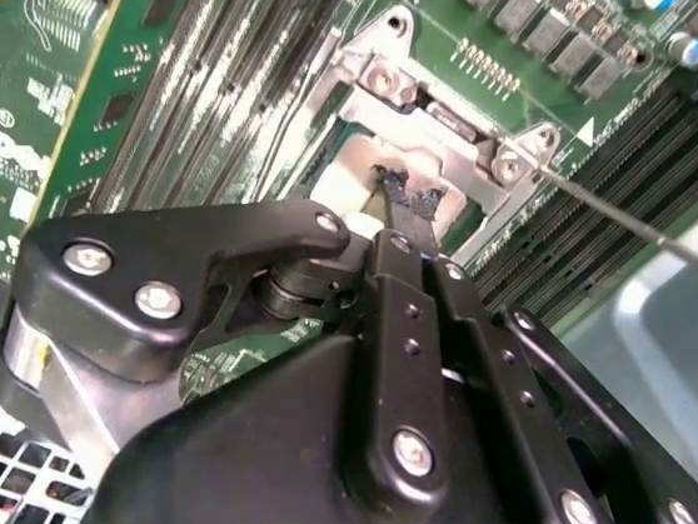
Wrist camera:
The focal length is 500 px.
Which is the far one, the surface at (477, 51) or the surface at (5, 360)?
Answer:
surface at (477, 51)
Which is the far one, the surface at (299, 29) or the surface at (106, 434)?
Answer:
surface at (299, 29)
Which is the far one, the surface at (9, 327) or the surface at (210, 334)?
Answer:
surface at (210, 334)
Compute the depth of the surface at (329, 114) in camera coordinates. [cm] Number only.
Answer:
14.3
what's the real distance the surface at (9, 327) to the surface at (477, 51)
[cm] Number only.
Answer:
12.5
